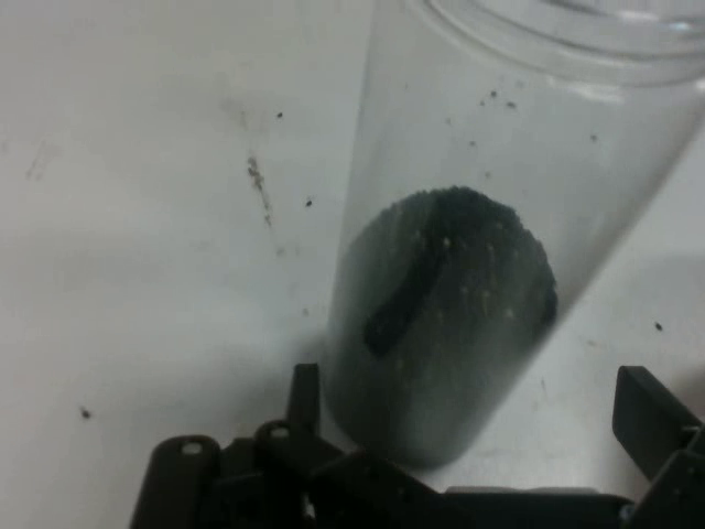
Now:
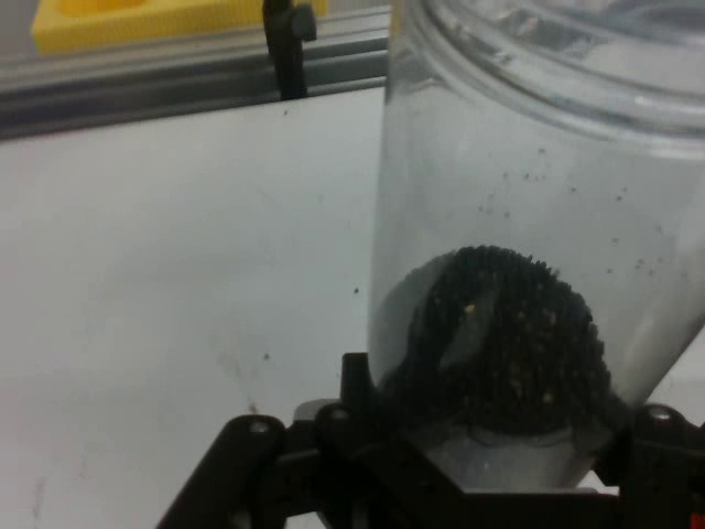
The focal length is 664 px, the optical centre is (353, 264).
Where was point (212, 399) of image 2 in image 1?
[204, 138]
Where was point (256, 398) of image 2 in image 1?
[258, 152]
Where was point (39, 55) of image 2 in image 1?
out of view
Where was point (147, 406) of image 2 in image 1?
[124, 123]
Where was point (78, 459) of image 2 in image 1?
[28, 153]
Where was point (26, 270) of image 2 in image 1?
out of view
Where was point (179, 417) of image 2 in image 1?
[160, 144]
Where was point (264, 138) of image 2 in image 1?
out of view
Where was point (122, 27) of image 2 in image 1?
out of view
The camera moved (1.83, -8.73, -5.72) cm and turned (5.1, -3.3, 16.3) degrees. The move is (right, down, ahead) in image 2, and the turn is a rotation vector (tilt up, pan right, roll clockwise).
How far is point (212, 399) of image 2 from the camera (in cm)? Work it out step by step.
In image 1: (204, 138)
Lens distortion: small
Without the rotation = (204, 138) rotated by (-5.1, 3.3, -16.3) degrees = (224, 239)
Shift in y = 239 - 399 = -160 px
Pixels from centre = 239 - 264 = -25 px
Depth = (focal length * move down - pixels from centre * move ahead) / shift = (664 * (-8.73) - (-25) * (-5.72)) / (-160) = (-5796.72 - 143) / (-160) = -5939.72 / (-160) = 37.1 cm
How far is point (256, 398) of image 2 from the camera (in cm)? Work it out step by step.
In image 1: (258, 152)
Lens distortion: small
Without the rotation = (258, 152) rotated by (-5.1, 3.3, -16.3) degrees = (278, 237)
Shift in y = 237 - 398 = -161 px
Pixels from centre = 237 - 264 = -27 px
Depth = (focal length * move down - pixels from centre * move ahead) / shift = (664 * (-8.73) - (-27) * (-5.72)) / (-161) = (-5796.72 - 154.44) / (-161) = -5951.16 / (-161) = 37.0 cm
